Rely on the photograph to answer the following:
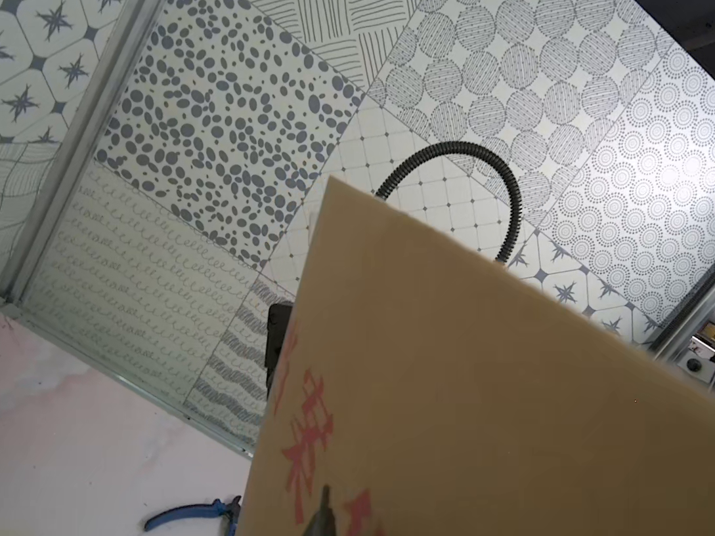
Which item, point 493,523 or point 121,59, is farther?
point 121,59

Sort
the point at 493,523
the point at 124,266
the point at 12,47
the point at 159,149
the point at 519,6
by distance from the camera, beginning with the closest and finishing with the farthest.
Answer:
the point at 493,523 → the point at 12,47 → the point at 519,6 → the point at 159,149 → the point at 124,266

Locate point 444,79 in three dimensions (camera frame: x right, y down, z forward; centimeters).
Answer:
(14.0, -27.7, 69.5)

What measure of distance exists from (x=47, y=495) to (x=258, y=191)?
0.478 metres

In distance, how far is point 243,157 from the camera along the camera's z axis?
0.762 m

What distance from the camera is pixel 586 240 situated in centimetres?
73.4

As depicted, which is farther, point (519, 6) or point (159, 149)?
point (159, 149)

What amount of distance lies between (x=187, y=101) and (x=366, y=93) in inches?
11.32

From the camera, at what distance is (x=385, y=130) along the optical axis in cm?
72.4

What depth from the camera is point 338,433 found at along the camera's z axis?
0.366 feet

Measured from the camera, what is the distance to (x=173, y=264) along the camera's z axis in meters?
0.820

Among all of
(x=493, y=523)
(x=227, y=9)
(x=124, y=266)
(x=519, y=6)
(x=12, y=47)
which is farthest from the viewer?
(x=124, y=266)

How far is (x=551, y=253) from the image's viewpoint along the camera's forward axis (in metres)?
0.745

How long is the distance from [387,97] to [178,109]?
0.335 metres

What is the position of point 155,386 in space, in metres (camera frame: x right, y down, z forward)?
(-0.375, 0.213, 0.881)

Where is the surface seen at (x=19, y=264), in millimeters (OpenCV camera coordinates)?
(-565, -3, 819)

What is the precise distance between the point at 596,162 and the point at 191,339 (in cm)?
77.0

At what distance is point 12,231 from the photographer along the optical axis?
77.6 cm

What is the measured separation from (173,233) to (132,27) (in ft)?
0.971

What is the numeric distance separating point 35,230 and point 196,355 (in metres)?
0.321

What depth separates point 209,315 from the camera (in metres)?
0.836

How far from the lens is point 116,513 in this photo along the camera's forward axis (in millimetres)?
602
